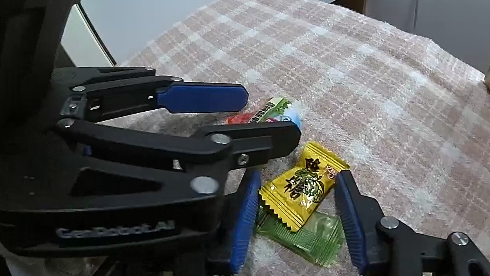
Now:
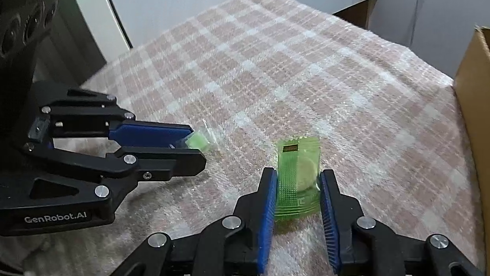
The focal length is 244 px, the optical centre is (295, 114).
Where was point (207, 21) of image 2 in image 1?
[196, 25]
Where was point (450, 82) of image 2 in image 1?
[481, 77]
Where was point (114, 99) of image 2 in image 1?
moved
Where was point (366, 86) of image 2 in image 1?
[398, 91]
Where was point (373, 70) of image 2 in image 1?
[402, 70]
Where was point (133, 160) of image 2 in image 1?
moved
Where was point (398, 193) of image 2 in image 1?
[451, 220]
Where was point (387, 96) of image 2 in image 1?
[423, 102]
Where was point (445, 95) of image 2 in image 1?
[480, 93]
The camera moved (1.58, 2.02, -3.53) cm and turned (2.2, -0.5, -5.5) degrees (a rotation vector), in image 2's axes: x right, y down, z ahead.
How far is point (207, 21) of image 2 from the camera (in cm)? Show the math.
In image 1: (196, 25)
Lens distortion: too large to triangulate
Depth by eye ≈ 28.5 cm
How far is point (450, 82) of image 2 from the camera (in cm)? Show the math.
In image 1: (481, 77)
Lens distortion: too large to triangulate
Depth by eye ≈ 19.9 cm
